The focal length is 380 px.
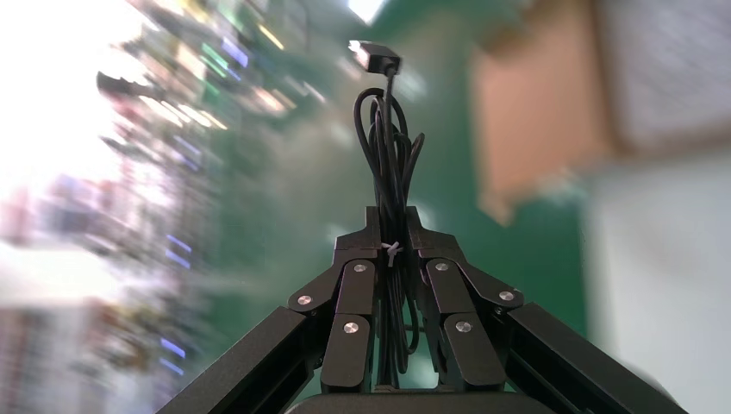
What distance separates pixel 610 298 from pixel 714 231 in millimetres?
122

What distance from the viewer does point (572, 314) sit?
467mm

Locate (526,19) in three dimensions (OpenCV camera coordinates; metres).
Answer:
(0.222, -0.268, 0.518)

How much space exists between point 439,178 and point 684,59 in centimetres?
36.6

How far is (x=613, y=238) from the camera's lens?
0.441 meters

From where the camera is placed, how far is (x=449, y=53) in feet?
2.212

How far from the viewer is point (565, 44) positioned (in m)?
0.463

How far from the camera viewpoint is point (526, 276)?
1.714 ft

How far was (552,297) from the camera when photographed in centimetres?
49.0

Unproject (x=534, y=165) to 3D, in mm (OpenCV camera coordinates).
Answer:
(218, -61, 488)

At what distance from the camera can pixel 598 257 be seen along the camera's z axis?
45.1cm

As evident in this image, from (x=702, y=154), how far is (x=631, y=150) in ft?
0.200

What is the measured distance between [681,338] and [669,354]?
22 millimetres

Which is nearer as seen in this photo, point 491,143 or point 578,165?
point 578,165

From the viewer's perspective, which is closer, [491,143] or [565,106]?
[565,106]

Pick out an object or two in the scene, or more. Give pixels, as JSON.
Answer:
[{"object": "mouse cord", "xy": [390, 147]}]

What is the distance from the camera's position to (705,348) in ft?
1.197
